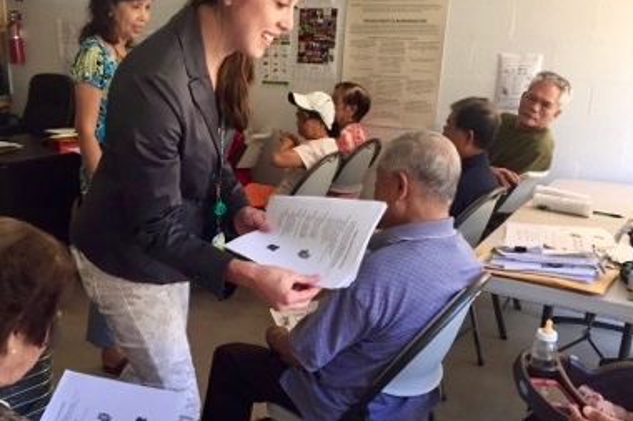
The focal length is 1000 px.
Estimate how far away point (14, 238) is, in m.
1.87
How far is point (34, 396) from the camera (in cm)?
253.1
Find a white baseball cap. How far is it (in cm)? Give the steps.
Position in the image: (315, 105)
Opposite edges: (289, 92), (333, 113)
Size in the image = √((333 − 289)² + (113 − 92)²) = 49 px
True size ≈ 21.8 cm
Depth = focal length × true size ÷ size in the image = 1000 × 21.8 ÷ 49 = 444.9 cm
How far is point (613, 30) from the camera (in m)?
4.11
